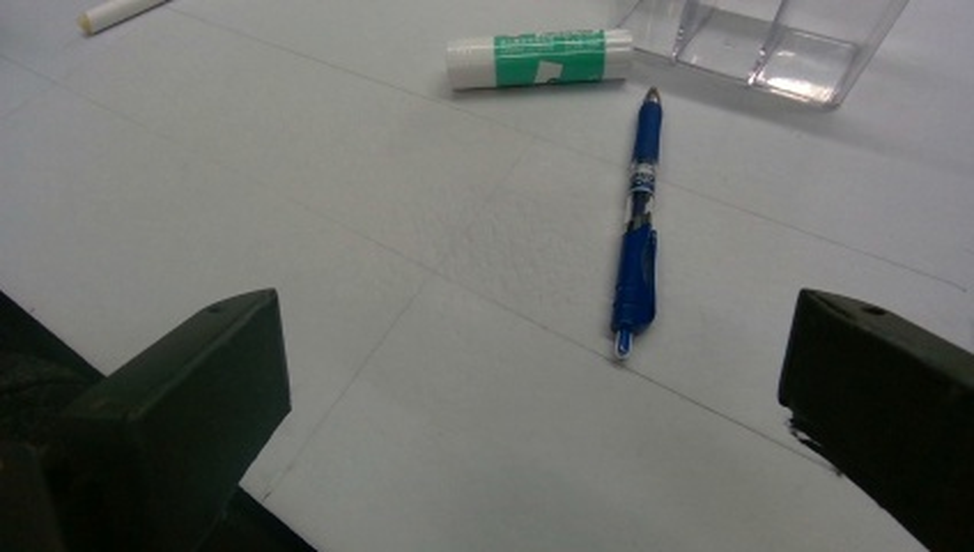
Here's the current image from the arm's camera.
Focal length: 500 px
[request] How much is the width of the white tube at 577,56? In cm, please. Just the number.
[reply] 2.3
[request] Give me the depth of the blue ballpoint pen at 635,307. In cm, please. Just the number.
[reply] 19.3
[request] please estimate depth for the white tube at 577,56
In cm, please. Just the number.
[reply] 25.7
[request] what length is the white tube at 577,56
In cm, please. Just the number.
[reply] 9.5
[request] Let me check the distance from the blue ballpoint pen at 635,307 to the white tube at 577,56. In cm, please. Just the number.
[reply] 14.1
